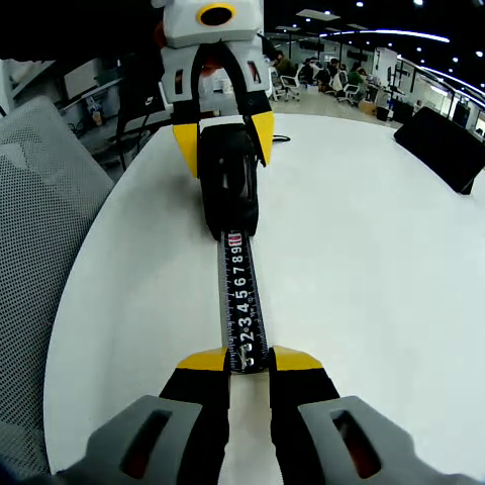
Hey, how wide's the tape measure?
Probably around 23 millimeters.
